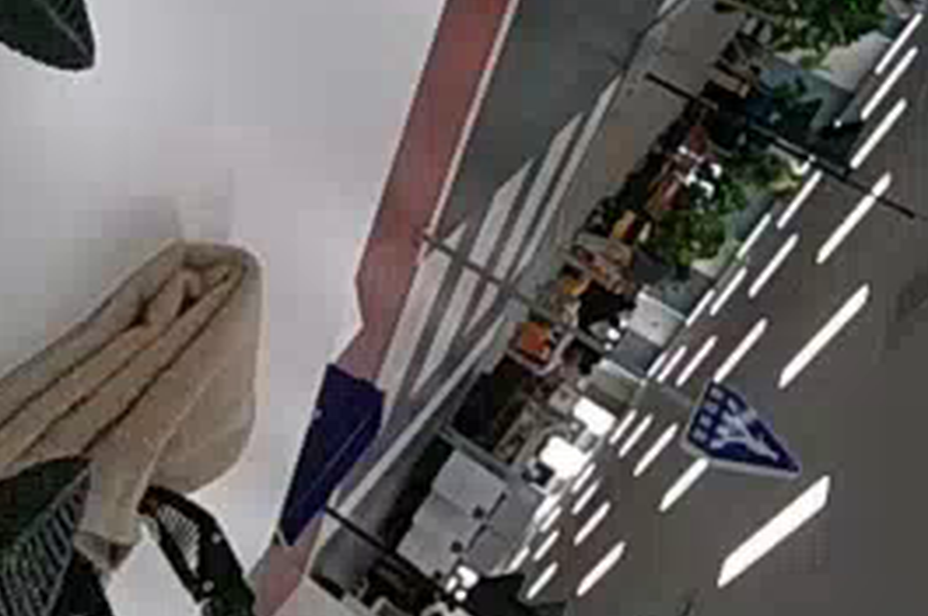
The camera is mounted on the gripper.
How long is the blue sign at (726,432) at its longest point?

It's about 50 centimeters long.

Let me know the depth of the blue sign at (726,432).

It's 332 centimeters away.

